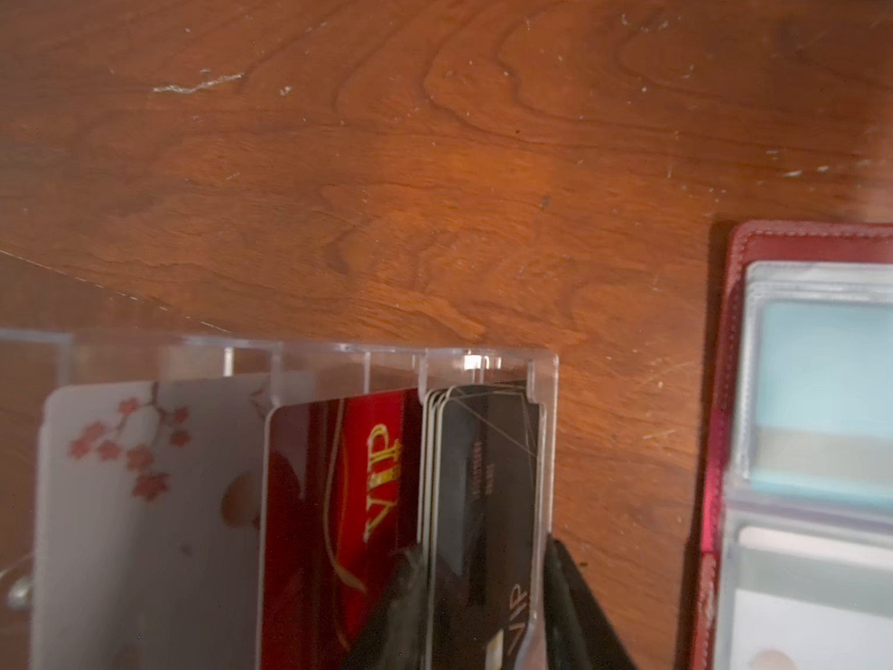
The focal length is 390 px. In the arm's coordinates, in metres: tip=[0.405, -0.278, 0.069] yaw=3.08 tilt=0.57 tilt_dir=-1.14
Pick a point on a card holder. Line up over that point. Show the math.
Card holder: pixel (798, 404)
Where the gripper would land: (502, 525)
Offset right in the picture ~ 0.085 m
Offset up in the picture ~ 0.032 m
Picture right, in the arm's axes = (cos(yaw), sin(yaw)) = (cos(3.08), sin(3.08)) = (-0.998, 0.062)
Picture up, in the arm's axes = (-sin(yaw), cos(yaw)) = (-0.062, -0.998)
Move = offset right * picture right + offset up * picture up = 0.085 * (-0.998, 0.062) + 0.032 * (-0.062, -0.998) = (-0.087, -0.027) m
Target = tip + move = (0.405, -0.278) + (-0.087, -0.027) = (0.318, -0.305) m
Length of the move = sqrt((-0.087)**2 + (-0.027)**2) = 0.091 m
Lined up to begin with (within 0.02 m)? 0.091 >= 0.02, so no
